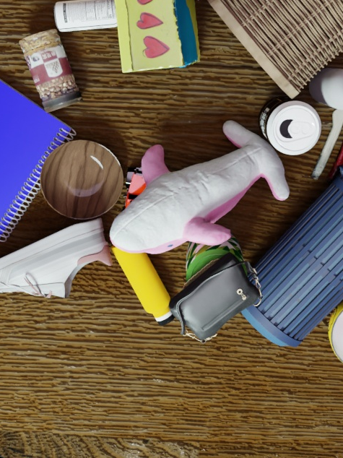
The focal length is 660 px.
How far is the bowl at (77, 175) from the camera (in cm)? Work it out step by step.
Edges: (40, 179), (123, 179)
Actual size ≈ 12.2 cm
Size in the image = 123 − 40 = 83 px
Distance from the camera = focal length × actual size ÷ size in the image = 660 × 12.2 ÷ 83 = 97.0 cm
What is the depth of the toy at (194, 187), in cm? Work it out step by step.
Edges: (109, 231), (285, 171)
Actual size ≈ 26.3 cm
Size in the image = √((285 − 109)² + (231 − 171)²) = 186 px
Distance from the camera = focal length × actual size ÷ size in the image = 660 × 26.3 ÷ 186 = 93.3 cm
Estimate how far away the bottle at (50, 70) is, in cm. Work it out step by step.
Edges: (37, 33), (64, 107)
Actual size ≈ 11.1 cm
Size in the image = √((64 − 37)² + (107 − 33)²) = 79 px
Distance from the camera = focal length × actual size ÷ size in the image = 660 × 11.1 ÷ 79 = 92.7 cm
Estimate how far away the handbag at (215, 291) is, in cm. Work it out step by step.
Edges: (181, 329), (254, 272)
Actual size ≈ 12.0 cm
Size in the image = √((254 − 181)² + (329 − 272)²) = 93 px
Distance from the camera = focal length × actual size ÷ size in the image = 660 × 12.0 ÷ 93 = 85.2 cm
